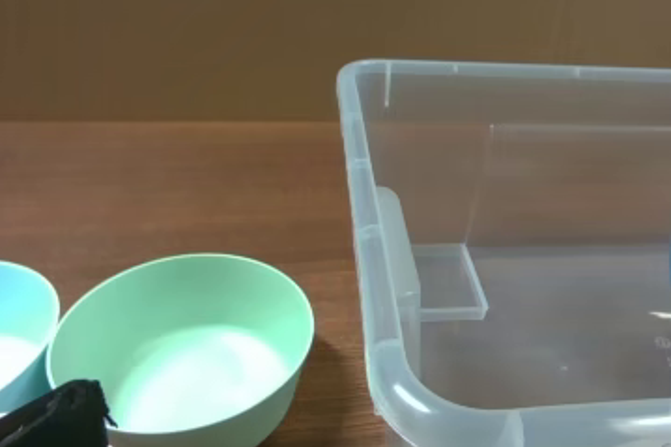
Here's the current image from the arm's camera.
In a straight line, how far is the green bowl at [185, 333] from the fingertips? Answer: 10.9 in
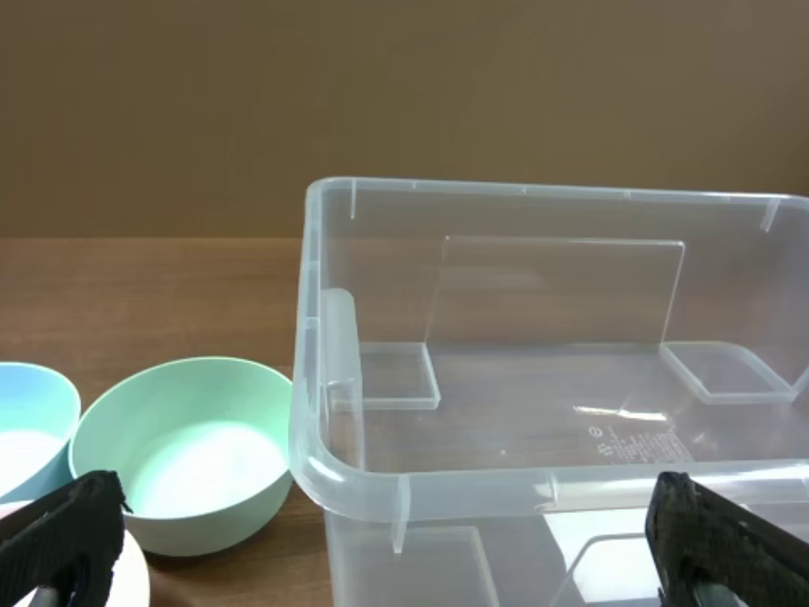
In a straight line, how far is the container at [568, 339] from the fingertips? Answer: 14.7 in
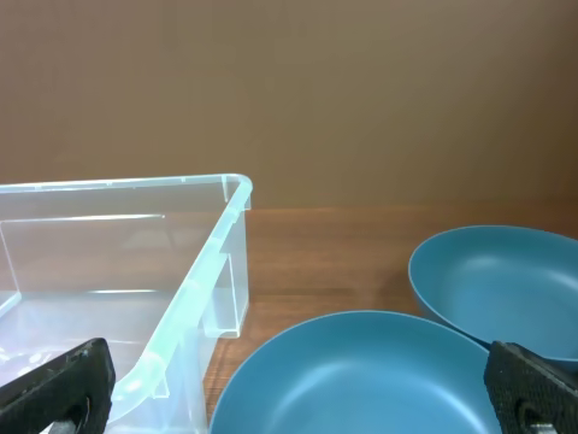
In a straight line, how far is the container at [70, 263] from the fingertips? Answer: 16.7 in
